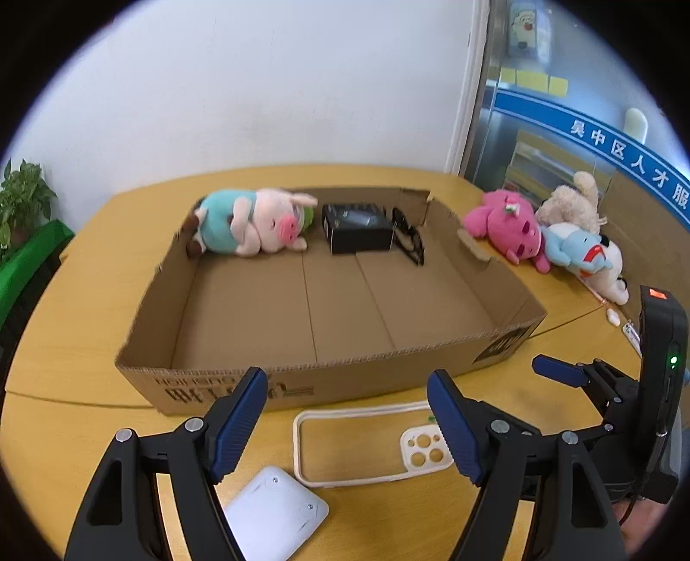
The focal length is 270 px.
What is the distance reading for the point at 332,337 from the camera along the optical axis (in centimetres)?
30.4

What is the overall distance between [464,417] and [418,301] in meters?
0.29

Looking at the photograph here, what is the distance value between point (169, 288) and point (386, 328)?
0.877 feet

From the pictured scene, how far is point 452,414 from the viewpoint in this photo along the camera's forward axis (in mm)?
85

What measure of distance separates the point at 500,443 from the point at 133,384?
0.796ft

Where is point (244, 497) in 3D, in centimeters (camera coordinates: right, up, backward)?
(-7.9, -15.5, -15.2)

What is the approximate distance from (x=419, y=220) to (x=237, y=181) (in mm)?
516

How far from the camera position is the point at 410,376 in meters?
0.24

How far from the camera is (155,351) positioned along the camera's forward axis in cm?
21.4

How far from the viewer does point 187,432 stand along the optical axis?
67 mm

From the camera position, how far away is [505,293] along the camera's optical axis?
1.069ft

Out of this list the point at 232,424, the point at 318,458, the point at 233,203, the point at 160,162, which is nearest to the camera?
the point at 232,424

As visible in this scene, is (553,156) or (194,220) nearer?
(194,220)

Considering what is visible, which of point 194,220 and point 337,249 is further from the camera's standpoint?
point 337,249

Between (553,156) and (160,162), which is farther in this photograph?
(160,162)

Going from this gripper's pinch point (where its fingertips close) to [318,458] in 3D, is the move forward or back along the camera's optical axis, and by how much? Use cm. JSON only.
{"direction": "forward", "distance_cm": 7.5}

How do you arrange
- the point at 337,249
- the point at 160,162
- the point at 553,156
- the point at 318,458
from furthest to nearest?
the point at 160,162
the point at 553,156
the point at 337,249
the point at 318,458

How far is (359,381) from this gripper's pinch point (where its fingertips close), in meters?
0.10

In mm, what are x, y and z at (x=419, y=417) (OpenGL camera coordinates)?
(74, -121, -242)

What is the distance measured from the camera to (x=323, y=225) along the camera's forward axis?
45.8 centimetres

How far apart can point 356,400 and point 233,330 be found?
16.2 centimetres

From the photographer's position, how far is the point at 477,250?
360 millimetres

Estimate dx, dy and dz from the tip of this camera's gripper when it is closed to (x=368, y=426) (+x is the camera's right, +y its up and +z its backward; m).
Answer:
(0.022, -0.088, -0.103)

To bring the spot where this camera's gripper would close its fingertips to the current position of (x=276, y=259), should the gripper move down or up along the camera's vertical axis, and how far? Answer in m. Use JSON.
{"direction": "up", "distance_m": 0.094}

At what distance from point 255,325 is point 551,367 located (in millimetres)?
315

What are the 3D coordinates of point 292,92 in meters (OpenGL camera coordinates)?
(-0.168, 0.639, -0.633)

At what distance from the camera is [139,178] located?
2.109 ft
